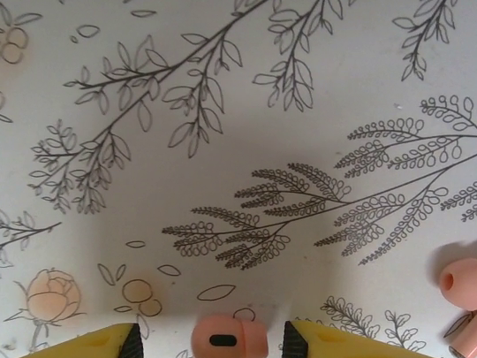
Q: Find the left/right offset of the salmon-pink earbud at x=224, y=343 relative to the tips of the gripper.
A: 3 mm to the right
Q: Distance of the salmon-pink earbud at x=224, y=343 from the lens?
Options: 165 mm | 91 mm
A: 91 mm
